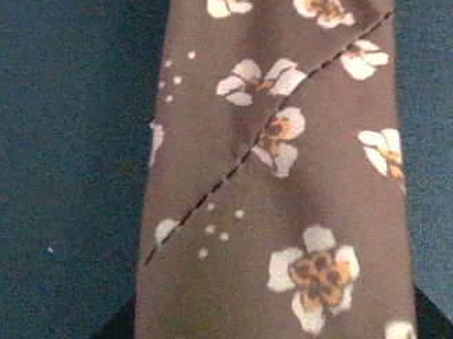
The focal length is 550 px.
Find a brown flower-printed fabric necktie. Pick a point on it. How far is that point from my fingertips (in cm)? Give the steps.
Where the fingertips would meet: at (279, 287), depth ~ 9.6 cm
Brown flower-printed fabric necktie: at (277, 288), depth ~ 6.0 cm
Forward = object depth - fingertip depth = 6.0 - 9.6 = -3.6 cm
Right of the fingertips ~ -0.1 cm
Down from the fingertips ~ -1.2 cm
Distance = sqrt(forward**2 + right**2 + down**2) = sqrt((-3.6)**2 + (-0.1)**2 + (-1.2)**2) = 3.8 cm
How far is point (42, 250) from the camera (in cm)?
10.6
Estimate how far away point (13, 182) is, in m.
0.113
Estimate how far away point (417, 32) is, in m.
0.119
